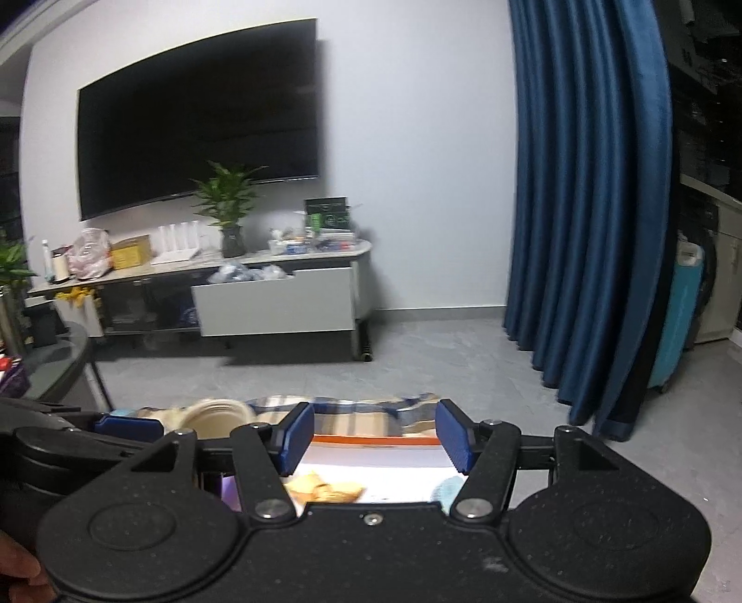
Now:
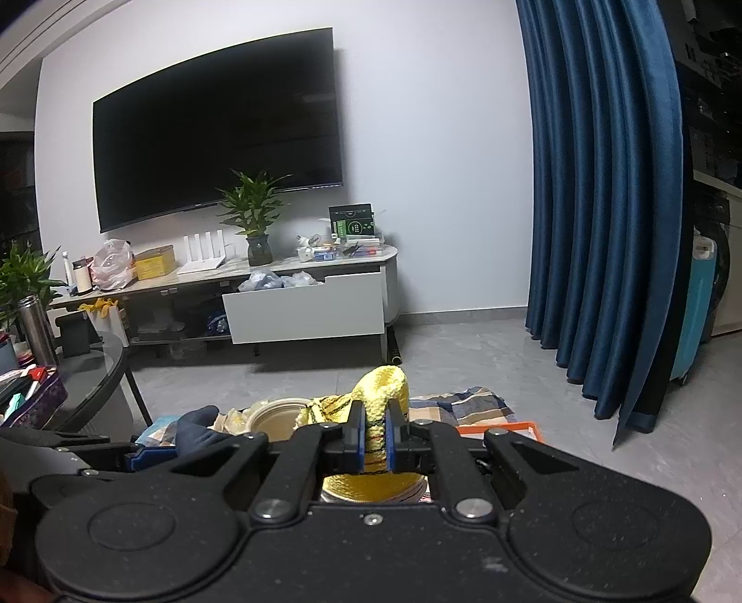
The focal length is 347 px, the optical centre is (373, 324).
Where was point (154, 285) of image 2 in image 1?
[128, 275]
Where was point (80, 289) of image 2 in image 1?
[58, 277]
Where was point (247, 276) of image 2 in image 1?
[217, 268]
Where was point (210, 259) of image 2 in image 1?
[185, 250]
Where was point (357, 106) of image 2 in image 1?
[338, 99]
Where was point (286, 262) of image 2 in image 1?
[258, 255]
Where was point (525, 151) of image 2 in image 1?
[508, 149]
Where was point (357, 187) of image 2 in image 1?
[334, 180]
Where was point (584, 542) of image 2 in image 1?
on the gripper
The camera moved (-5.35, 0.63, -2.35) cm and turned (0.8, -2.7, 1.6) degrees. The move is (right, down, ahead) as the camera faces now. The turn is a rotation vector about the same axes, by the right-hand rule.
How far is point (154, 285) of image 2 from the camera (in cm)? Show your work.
In image 1: (128, 275)
Lens distortion: too large to triangulate
Depth by eye ≈ 134.0 cm
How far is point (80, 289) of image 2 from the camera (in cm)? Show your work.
In image 1: (58, 277)
Lens distortion: too large to triangulate
Depth by eye ≈ 135.8 cm
